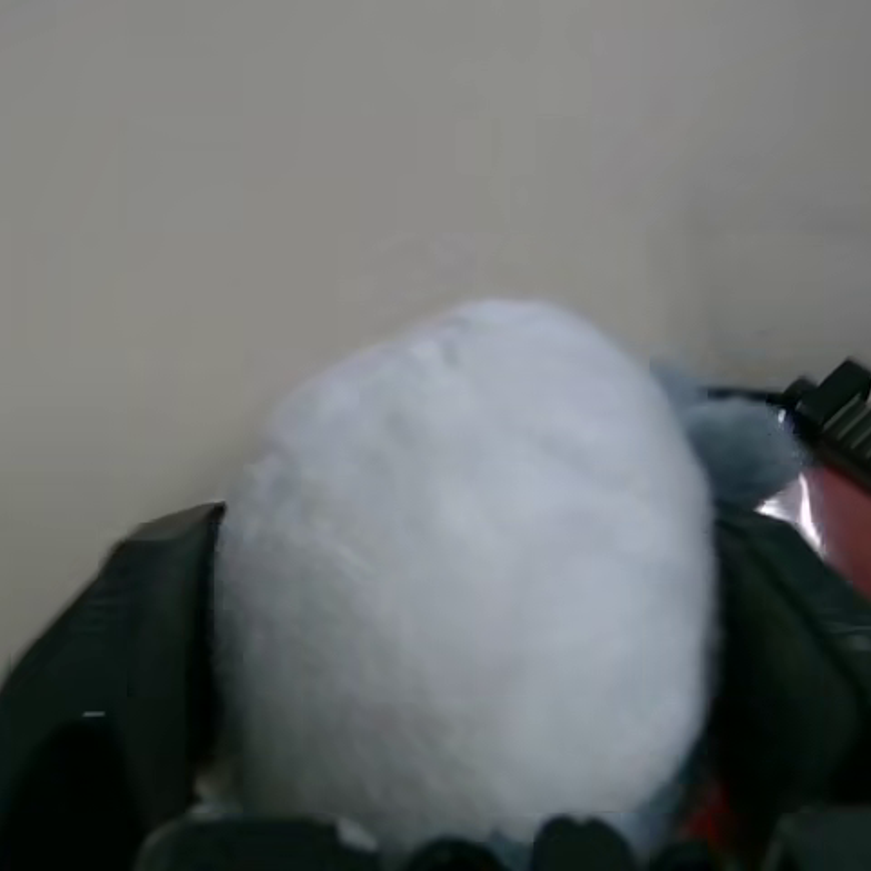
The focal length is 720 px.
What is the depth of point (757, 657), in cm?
7.0
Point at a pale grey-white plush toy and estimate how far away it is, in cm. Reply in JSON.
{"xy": [465, 563], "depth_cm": 6.6}
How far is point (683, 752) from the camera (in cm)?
7.0
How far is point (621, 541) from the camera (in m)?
0.071
